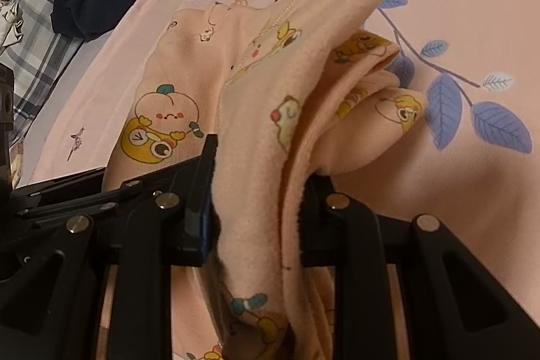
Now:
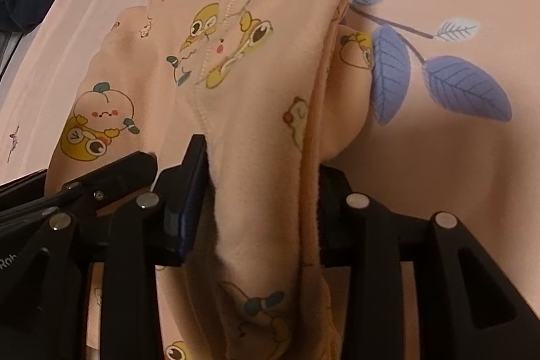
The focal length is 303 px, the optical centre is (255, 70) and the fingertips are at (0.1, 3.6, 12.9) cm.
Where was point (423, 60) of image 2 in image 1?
[471, 104]
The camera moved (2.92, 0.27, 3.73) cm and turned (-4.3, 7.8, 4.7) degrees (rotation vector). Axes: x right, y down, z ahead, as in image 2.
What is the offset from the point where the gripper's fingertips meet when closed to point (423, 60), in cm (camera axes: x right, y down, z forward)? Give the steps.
Same point in image 1: (471, 104)
Lens distortion: too large to triangulate
Depth by eye: about 11.3 cm
Right of the camera: about 7.0 cm
Down from the camera: about -0.4 cm
From the fingertips = (right, down, depth) - fingertips = (7.0, -0.4, 11.3) - (0.1, 3.6, 12.9) = (6.9, -4.0, -1.6) cm
Would closing now pinch that exact spot? no
